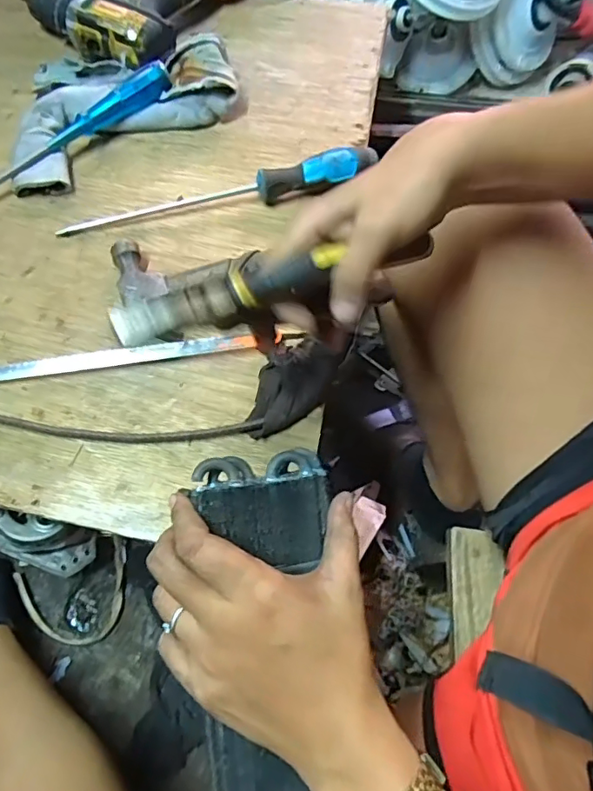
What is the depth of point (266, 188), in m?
0.475
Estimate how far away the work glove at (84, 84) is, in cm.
53.2
